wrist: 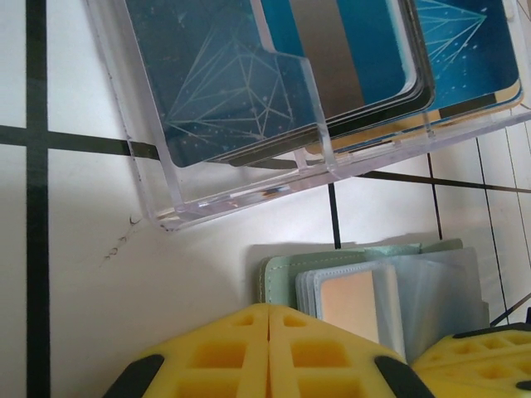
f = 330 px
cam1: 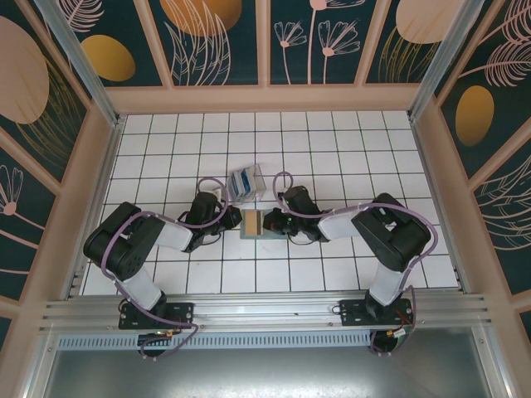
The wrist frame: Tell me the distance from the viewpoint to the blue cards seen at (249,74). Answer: It's about 6.9 cm away.
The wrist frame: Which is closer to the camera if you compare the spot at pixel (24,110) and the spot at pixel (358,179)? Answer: The spot at pixel (24,110), by the look of it.
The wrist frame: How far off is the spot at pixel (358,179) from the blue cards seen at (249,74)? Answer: The distance is about 9.2 cm.
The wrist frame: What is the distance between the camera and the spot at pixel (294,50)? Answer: It's roughly 6.6 cm from the lens.
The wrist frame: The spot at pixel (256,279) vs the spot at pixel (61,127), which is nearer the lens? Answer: The spot at pixel (61,127) is nearer the lens.
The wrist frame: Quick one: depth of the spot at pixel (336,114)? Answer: About 6.5 cm.
